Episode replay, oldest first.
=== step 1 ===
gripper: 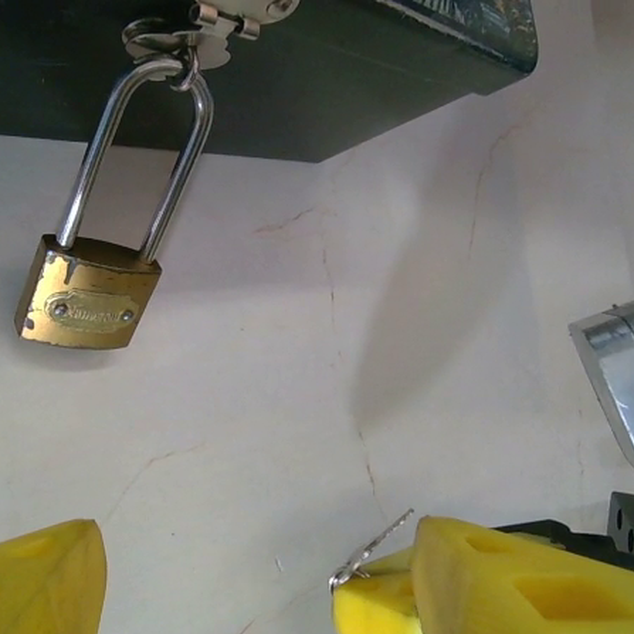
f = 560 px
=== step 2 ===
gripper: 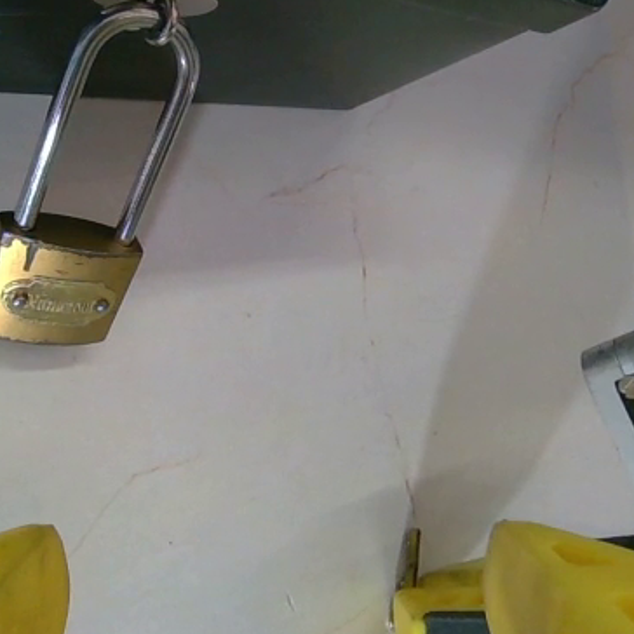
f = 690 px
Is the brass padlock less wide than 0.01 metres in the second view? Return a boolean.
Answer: False
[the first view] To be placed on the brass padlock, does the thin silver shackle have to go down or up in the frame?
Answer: Down.
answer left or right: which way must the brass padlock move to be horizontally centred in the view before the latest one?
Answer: Right.
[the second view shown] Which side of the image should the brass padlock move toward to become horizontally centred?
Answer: Right.
